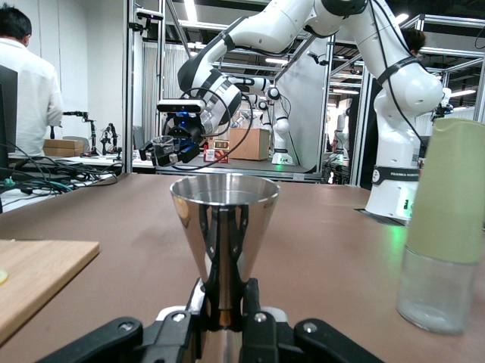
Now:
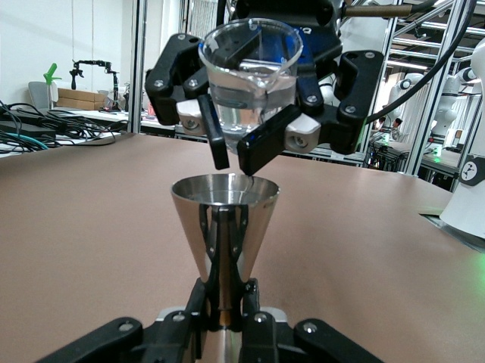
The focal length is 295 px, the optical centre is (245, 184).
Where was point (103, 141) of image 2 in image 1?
[107, 182]
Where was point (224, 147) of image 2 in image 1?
moved
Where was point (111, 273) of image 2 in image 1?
[174, 247]
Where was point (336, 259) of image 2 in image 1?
[297, 233]
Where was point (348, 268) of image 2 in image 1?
[304, 236]
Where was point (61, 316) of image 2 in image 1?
[163, 261]
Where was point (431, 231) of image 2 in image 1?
[362, 219]
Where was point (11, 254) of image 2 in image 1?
[115, 243]
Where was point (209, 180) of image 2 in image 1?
moved
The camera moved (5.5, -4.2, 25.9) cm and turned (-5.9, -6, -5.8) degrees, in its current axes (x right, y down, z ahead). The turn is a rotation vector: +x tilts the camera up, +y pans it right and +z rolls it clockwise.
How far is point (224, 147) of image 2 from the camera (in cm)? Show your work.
Same point in image 1: it moved, so can't triangulate
Depth by eye ≈ 16.7 cm
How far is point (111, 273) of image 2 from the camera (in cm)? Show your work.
Same point in image 1: (174, 247)
Lens distortion: small
Without the rotation = (174, 247) rotated by (5.9, 6, 5.8) degrees = (203, 209)
Shift in x = 203 − 111 = 92 px
Pixels from centre = 203 − 245 = -42 px
Depth = (focal length × move right − pixels from centre × move ahead) / shift = (295 × 5.5 − (-42) × 25.9) / 92 = (1622.5 − (-1087.8)) / 92 = 2710.3 / 92 = 29.5 cm
